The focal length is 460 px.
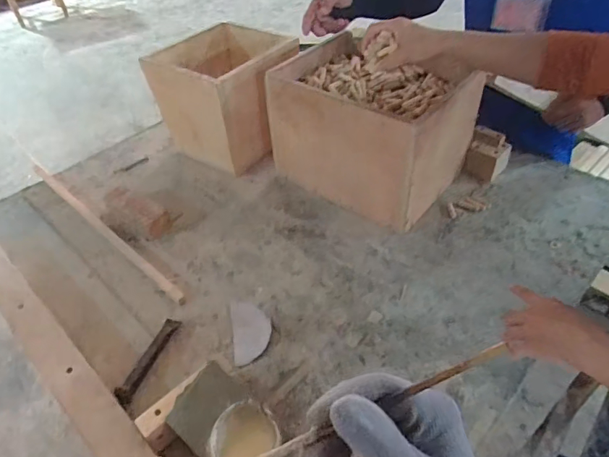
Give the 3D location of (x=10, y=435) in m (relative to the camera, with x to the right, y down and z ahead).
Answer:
(-0.926, 0.652, 1.434)

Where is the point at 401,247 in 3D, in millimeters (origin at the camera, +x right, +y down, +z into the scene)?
(178, 35, 841)

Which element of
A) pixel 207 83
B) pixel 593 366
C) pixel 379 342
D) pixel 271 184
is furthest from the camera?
pixel 271 184

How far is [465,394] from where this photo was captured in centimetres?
64.6

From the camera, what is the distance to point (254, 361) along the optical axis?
2.245ft

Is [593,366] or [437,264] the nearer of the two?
[593,366]

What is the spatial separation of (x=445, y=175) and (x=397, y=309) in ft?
1.146

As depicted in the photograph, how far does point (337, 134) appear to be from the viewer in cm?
84.2

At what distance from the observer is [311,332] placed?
0.712 meters

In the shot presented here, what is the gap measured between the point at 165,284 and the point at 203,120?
35.9cm

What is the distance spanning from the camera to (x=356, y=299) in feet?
2.491

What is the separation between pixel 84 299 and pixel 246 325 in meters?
0.285

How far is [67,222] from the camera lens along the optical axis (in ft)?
3.069

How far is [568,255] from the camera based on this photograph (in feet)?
2.630

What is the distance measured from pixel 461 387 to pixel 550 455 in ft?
2.056

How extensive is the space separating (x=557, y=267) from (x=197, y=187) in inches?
28.57

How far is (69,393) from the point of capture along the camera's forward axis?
62.3 centimetres

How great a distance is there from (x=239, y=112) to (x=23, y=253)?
19.49 inches

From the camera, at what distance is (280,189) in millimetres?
1000

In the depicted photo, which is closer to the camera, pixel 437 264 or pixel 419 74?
pixel 437 264

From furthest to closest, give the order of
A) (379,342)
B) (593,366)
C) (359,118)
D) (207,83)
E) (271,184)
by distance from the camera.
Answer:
1. (271,184)
2. (207,83)
3. (359,118)
4. (379,342)
5. (593,366)

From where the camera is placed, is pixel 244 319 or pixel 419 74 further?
pixel 419 74

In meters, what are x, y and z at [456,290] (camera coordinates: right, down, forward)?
(0.252, 0.103, 0.757)
